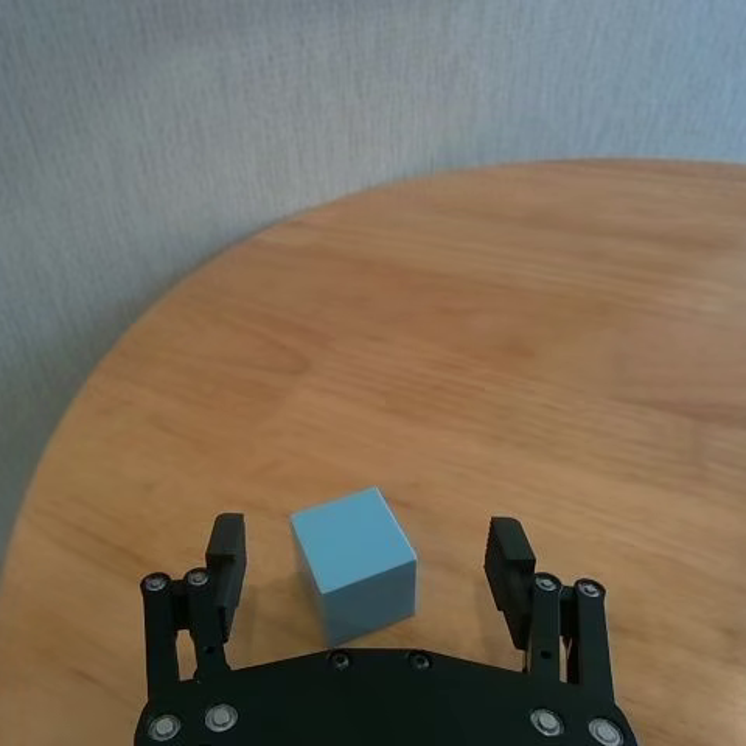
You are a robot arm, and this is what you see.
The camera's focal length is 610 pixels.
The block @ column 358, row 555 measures 3 centimetres across.
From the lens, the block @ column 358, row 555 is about 18 centimetres away.
